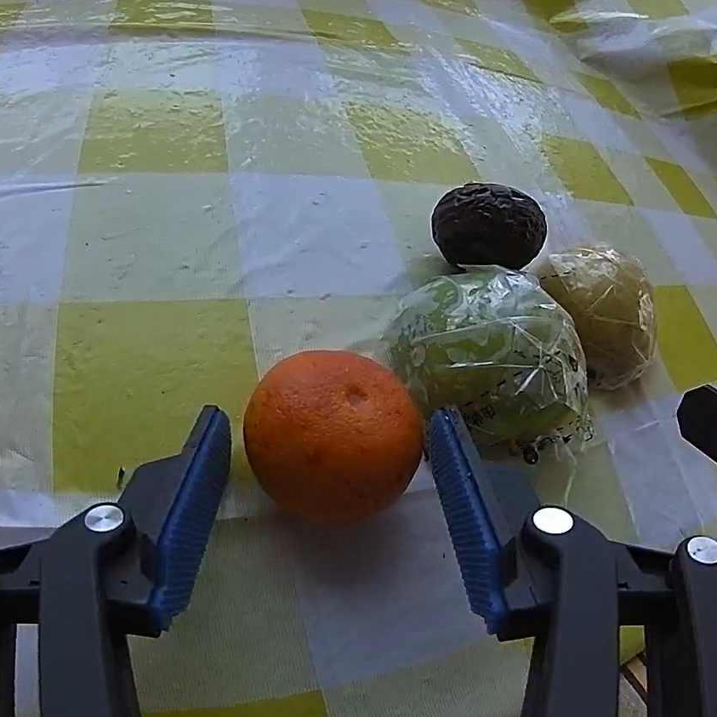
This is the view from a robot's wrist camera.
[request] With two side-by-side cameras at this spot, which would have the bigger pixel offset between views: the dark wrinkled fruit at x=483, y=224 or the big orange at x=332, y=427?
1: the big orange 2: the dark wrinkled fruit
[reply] 1
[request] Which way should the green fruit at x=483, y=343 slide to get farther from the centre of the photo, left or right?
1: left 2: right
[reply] 2
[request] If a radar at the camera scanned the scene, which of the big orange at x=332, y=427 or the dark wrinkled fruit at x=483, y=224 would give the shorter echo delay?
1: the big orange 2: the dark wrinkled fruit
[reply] 1
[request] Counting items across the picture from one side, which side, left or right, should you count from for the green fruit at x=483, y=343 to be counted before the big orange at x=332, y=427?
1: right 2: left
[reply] 1
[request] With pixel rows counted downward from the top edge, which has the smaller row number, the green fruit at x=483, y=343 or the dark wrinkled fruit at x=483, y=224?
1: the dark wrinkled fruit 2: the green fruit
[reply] 1
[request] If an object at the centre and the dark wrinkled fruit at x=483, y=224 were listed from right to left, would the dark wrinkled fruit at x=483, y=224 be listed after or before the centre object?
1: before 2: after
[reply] 1
